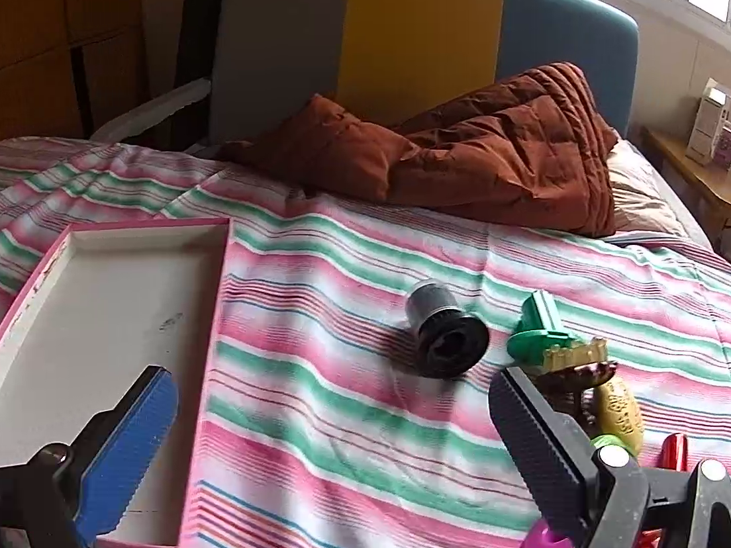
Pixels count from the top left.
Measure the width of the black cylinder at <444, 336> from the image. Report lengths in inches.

2.1

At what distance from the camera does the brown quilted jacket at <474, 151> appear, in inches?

18.1

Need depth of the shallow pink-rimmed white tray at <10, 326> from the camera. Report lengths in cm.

26.0

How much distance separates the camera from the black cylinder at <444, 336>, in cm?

27.4

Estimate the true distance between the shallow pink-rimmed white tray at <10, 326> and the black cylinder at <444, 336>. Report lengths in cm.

35.0

